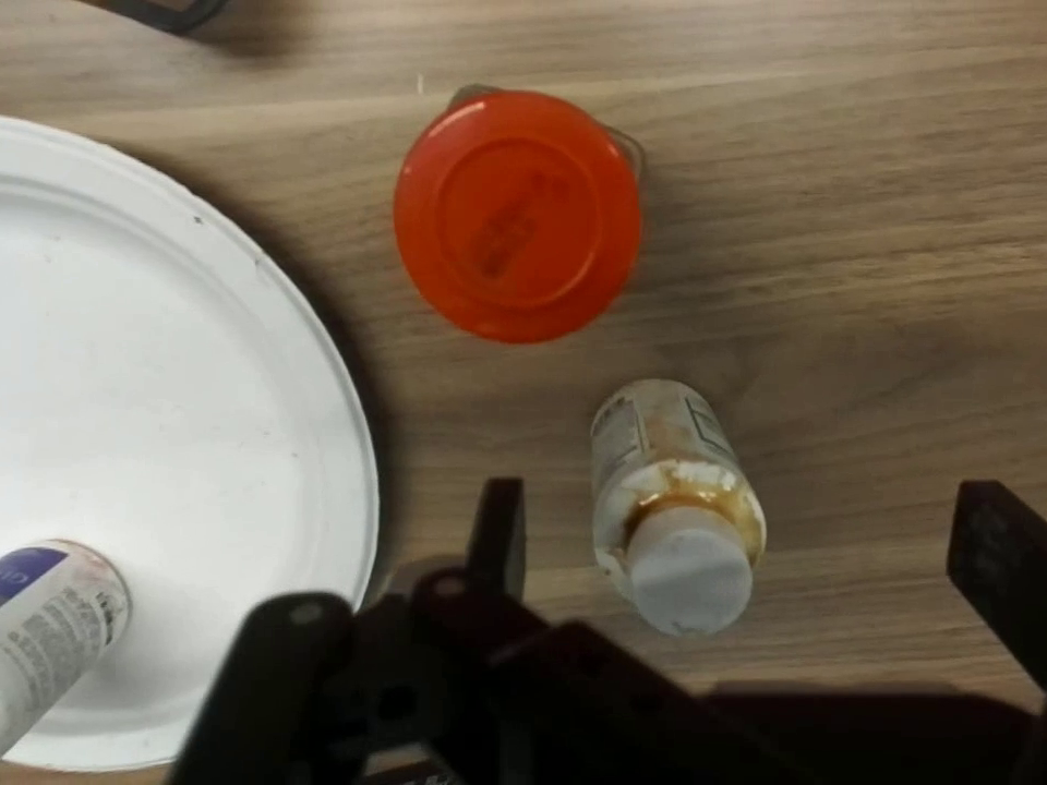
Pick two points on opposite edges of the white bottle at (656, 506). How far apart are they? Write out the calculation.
True size ≈ 3.9 cm
Endpoints: (594, 508), (759, 505)
Size in the image = √((759 - 594)² + (508 - 505)²) = 165 px
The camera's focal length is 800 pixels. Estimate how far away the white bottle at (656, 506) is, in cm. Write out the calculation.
Distance from the camera = focal length · true size / size in the image = 800 · 3.9 / 165 = 18.9 cm
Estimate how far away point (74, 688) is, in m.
0.278
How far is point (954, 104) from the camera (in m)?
0.233
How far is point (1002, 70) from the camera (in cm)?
23.1
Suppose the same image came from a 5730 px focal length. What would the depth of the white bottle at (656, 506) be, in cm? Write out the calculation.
Distance from the camera = focal length · true size / size in the image = 5730 · 3.9 / 165 = 135.4 cm
